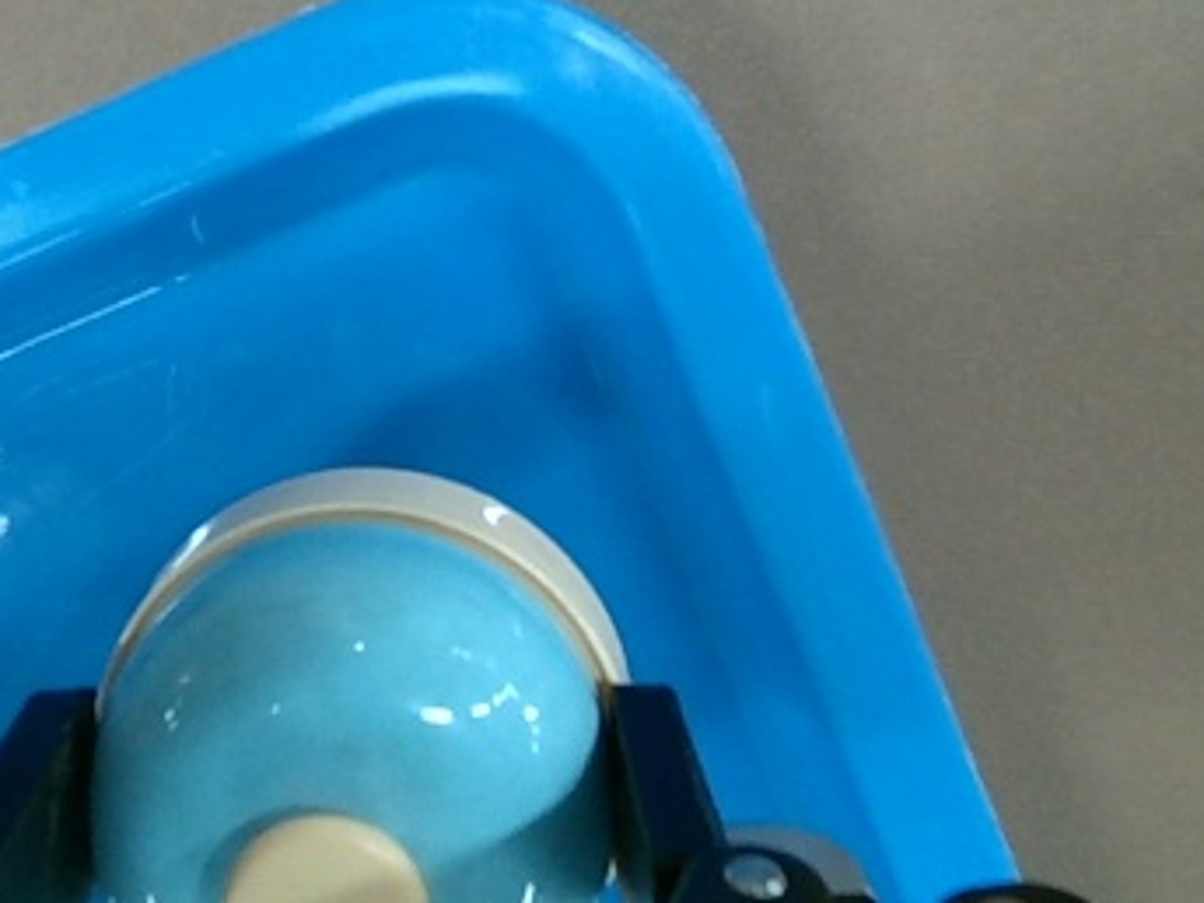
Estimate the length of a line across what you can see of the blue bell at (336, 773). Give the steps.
Actual size: about 5.2 cm
Edge pixels: (99, 755), (605, 794)
Apparent size = sqrt((605 - 99)^2 + (794 - 755)^2) = 508 px
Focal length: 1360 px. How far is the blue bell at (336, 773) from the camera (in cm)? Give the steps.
Depth = focal length * actual size / apparent size = 1360 * 5.2 / 508 = 13.9 cm
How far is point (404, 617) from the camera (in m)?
0.135
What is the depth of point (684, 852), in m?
0.120
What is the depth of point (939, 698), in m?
0.165
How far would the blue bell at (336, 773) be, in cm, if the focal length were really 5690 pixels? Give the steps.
Depth = focal length * actual size / apparent size = 5690 * 5.2 / 508 = 58.2 cm
